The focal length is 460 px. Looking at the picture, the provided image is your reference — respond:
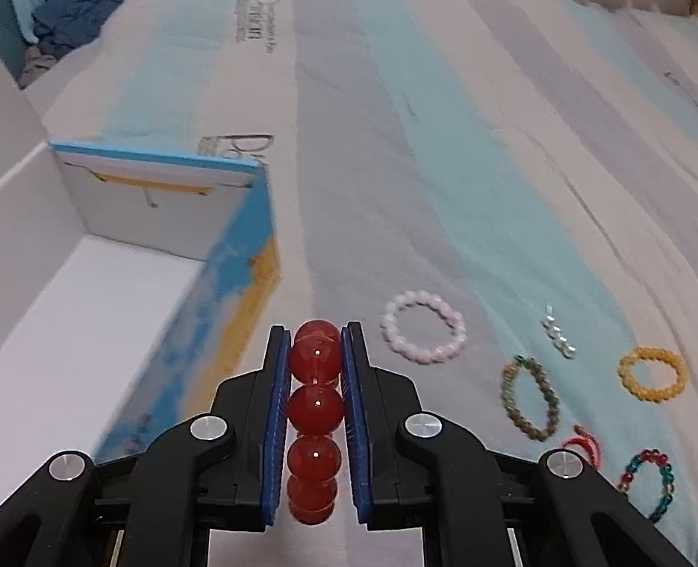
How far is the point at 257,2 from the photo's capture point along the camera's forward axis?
2.935 feet

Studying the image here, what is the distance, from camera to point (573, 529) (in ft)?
0.179

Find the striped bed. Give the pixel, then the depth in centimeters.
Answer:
(467, 161), 55.7 centimeters

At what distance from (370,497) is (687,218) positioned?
0.631 metres

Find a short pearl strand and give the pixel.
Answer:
[558,342]

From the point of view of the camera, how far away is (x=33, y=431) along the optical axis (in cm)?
28.5

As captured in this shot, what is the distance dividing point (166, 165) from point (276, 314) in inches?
5.96

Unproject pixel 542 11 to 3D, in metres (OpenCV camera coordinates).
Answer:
(0.525, -0.690, 0.970)

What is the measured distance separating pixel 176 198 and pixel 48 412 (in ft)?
0.690

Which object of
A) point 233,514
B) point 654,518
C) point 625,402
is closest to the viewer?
point 233,514

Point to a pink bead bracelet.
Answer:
[422, 338]

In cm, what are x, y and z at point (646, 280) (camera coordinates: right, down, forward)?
(31.7, 0.6, 41.6)

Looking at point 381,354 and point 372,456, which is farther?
point 381,354

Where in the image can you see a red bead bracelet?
[316,390]

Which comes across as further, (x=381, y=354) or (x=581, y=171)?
(x=581, y=171)

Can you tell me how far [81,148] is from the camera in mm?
341

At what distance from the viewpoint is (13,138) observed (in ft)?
1.171

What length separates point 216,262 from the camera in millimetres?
269

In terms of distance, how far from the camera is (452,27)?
0.871m

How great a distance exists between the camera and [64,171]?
37.0 cm

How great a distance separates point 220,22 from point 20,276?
0.749m

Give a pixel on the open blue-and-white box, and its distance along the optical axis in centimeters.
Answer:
(19,325), 35.0 centimeters
